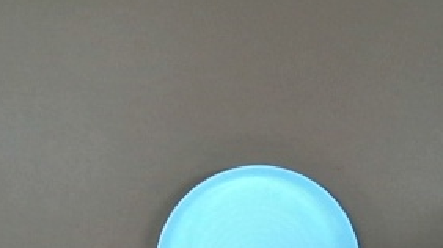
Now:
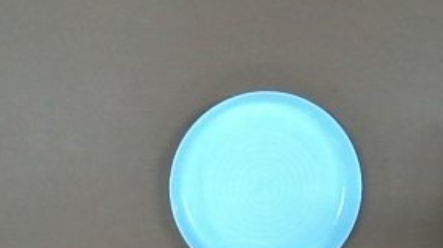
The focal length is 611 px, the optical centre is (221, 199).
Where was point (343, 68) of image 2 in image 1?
[347, 145]
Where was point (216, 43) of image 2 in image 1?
[215, 110]
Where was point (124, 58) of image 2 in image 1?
[118, 120]
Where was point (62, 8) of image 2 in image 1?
[56, 63]
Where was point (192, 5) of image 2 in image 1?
[193, 69]
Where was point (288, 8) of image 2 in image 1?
[293, 79]
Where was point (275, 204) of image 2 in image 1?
out of view
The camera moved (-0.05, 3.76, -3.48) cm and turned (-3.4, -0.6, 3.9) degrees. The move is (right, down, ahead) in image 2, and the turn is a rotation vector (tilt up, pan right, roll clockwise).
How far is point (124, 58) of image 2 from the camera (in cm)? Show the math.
Match in image 1: (118, 120)
Lens distortion: small
With the camera's turn undone = (118, 120) rotated by (3.4, 0.6, -3.9) degrees = (117, 90)
Parallax in y = 90 - 58 = 32 px
Pixels from centre = 90 - 199 = -109 px
Depth = (focal length * move down - pixels from centre * move ahead) / parallax = (611 * 3.76 - (-109) * (-3.48)) / 32 = (2297.36 - 379.32) / 32 = 1918.04 / 32 = 59.9 cm
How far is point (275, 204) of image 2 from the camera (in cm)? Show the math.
Match in image 1: out of view, so can't triangulate
Estimated depth ≈ 60.2 cm
